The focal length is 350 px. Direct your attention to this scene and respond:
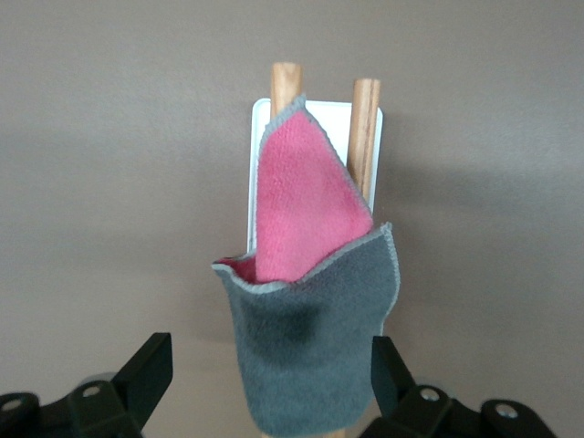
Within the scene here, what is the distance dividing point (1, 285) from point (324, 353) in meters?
0.33

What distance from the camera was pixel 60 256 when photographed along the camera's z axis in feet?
1.08

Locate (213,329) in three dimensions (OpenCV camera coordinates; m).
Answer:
(-0.078, 0.102, 0.338)

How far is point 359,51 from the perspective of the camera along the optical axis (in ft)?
0.94

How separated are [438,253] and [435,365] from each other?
0.367ft

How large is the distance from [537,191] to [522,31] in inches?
5.15

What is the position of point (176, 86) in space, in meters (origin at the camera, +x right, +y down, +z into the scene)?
(-0.100, -0.115, 0.297)

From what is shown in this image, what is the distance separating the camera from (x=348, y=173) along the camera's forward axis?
190 millimetres

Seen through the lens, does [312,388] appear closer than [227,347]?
Yes

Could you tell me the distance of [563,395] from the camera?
338 millimetres

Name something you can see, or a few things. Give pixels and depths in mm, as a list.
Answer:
- cloth [310,347]: 197 mm

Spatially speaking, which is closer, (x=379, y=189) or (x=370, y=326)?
(x=370, y=326)

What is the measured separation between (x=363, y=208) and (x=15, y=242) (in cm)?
32.7

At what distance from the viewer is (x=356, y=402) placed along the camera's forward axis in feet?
0.74

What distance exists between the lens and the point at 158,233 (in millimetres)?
322

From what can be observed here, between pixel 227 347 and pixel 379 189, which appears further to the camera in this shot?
pixel 227 347

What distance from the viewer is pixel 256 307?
0.604 ft

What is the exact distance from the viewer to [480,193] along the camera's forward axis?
0.31 meters
